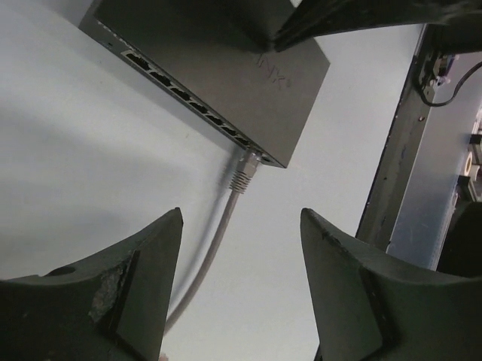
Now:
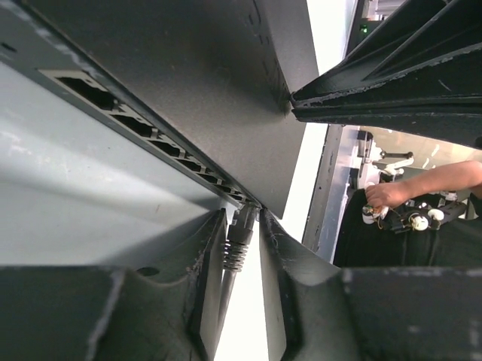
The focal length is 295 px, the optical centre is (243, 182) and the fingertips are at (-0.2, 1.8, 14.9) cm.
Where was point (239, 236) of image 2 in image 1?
[241, 167]
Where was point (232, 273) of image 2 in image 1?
[235, 193]
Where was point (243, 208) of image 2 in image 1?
[248, 150]
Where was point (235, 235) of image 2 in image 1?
[239, 166]
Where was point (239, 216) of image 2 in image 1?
[246, 155]
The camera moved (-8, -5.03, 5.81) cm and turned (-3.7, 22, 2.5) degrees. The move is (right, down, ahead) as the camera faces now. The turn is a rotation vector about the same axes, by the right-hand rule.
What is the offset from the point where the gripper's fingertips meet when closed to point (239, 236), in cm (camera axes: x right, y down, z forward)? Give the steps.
Match in image 1: (241, 167)
Lens distortion: small
Corrected for the turn = (241, 167) rotated by (3.7, -22, -2.5) degrees = (120, 148)
Parallax in x = 120 - 239 = -119 px
Pixels from centre = 120 - 243 = -123 px
Depth = (focal length · move right - pixels from centre · move ahead) / parallax = (295 · (-8) - (-123) · 5.81) / (-119) = (-2360 - (-714.63)) / (-119) = -1645.37 / (-119) = 13.8 cm
Right of the camera = (x - centre x) · depth / focal length = (239 - 243) · 13.8 / 295 = -0.2 cm
Down from the camera = (y - centre y) · depth / focal length = (236 - 182) · 13.8 / 295 = 2.5 cm
From the fingertips = (right, down, depth) - fingertips = (-0.2, 2.5, 13.8) - (-0.2, 1.8, 14.9) = (0.0, 0.7, -1.1) cm
Would the fingertips close on that exact spot? yes
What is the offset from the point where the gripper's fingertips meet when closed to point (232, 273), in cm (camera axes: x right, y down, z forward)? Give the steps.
Match in image 1: (235, 193)
Lens distortion: small
Corrected for the turn = (235, 193) rotated by (3.7, -22, -2.5) degrees = (115, 177)
Parallax in x = 115 - 232 = -117 px
Pixels from centre = 115 - 243 = -128 px
Depth = (focal length · move right - pixels from centre · move ahead) / parallax = (295 · (-8) - (-128) · 5.81) / (-117) = (-2360 - (-743.68)) / (-117) = -1616.32 / (-117) = 13.8 cm
Right of the camera = (x - centre x) · depth / focal length = (232 - 243) · 13.8 / 295 = -0.5 cm
Down from the camera = (y - centre y) · depth / focal length = (273 - 182) · 13.8 / 295 = 4.3 cm
From the fingertips = (right, down, depth) - fingertips = (-0.5, 4.3, 13.8) - (-0.2, 1.8, 14.9) = (-0.3, 2.5, -1.1) cm
Would the fingertips close on that exact spot? maybe
